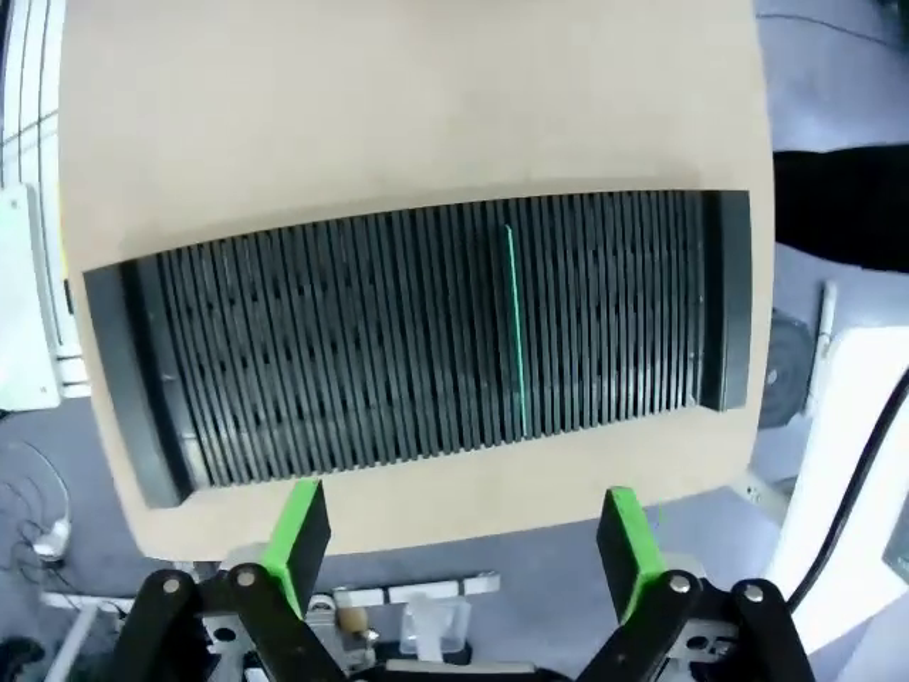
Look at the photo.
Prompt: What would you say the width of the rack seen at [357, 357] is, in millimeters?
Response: 175 millimeters

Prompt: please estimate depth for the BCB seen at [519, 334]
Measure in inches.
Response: 13.9 inches

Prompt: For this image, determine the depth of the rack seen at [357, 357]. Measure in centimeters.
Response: 34.2 centimeters

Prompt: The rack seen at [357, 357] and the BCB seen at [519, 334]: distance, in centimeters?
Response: 11.3 centimeters

